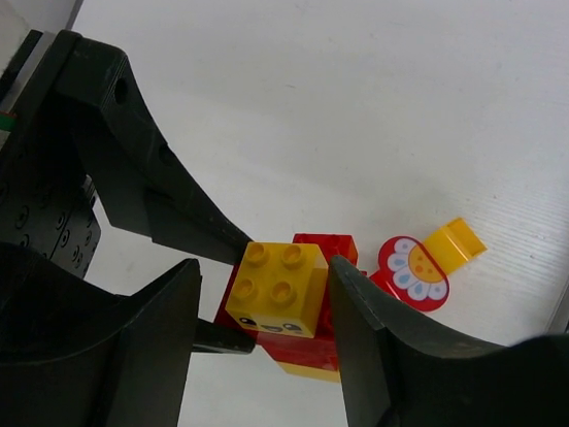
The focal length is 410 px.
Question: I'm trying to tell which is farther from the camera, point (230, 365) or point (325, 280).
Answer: Point (230, 365) is deeper.

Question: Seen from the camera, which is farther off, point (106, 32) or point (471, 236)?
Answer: It would be point (106, 32).

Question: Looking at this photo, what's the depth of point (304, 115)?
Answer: It's 43.3 cm away.

